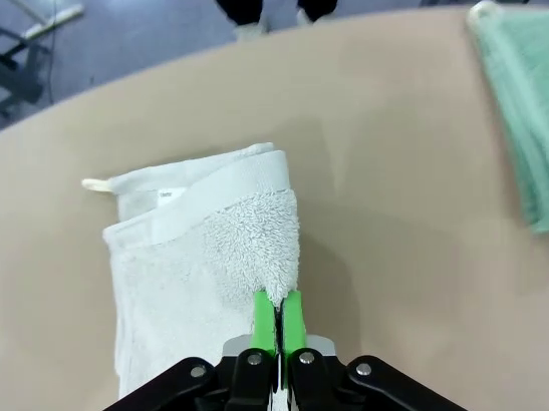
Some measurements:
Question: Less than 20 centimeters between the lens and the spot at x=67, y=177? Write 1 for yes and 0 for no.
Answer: 0

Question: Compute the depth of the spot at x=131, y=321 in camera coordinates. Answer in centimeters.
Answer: 24.6 centimeters

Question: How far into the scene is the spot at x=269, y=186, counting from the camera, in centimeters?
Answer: 14.9 centimeters

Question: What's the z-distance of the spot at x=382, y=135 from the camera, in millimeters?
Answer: 245 millimeters

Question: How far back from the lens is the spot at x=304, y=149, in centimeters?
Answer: 25.6 centimeters

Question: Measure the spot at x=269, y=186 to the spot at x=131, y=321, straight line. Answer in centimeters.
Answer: 17.0 centimeters

